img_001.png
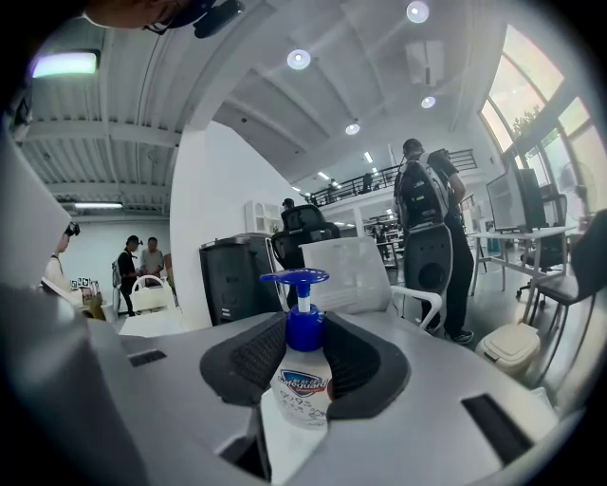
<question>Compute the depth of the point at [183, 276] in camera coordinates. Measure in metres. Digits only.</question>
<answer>1.02</answer>
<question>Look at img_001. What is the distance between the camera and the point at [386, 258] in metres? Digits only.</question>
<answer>4.56</answer>
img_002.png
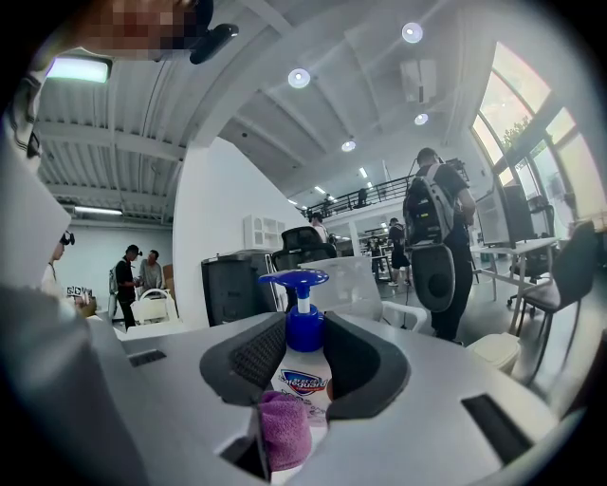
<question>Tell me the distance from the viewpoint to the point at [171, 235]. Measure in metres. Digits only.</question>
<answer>2.99</answer>
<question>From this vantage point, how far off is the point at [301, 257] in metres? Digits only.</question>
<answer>1.01</answer>
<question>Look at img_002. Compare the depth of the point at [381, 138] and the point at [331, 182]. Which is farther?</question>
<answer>point at [331, 182]</answer>
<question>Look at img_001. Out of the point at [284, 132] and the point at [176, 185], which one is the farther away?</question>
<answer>point at [284, 132]</answer>
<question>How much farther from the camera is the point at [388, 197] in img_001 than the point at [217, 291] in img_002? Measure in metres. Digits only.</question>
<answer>3.67</answer>
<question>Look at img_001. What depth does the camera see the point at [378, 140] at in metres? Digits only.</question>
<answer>4.61</answer>
